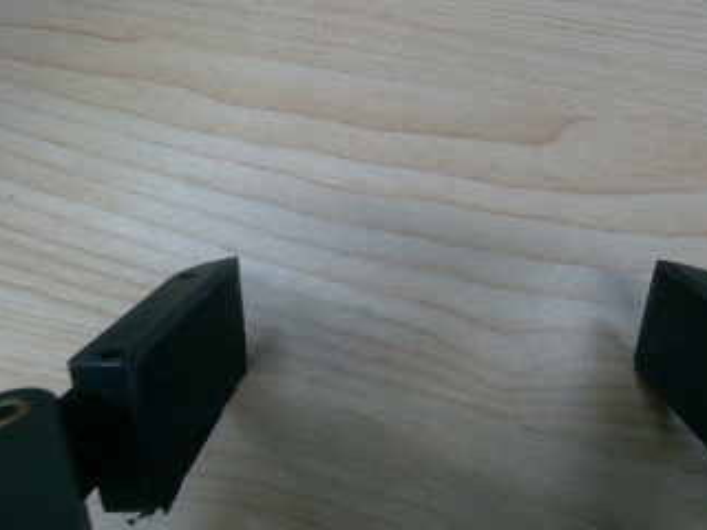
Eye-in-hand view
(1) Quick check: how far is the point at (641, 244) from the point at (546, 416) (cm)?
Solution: around 5 cm
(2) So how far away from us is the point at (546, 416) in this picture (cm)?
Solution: around 9 cm
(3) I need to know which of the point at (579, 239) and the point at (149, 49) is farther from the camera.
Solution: the point at (149, 49)
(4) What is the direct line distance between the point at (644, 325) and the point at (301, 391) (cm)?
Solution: around 7 cm
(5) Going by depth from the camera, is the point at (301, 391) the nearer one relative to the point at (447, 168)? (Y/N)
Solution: Y
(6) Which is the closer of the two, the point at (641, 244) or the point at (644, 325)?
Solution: the point at (644, 325)
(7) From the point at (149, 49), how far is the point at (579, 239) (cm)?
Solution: around 14 cm
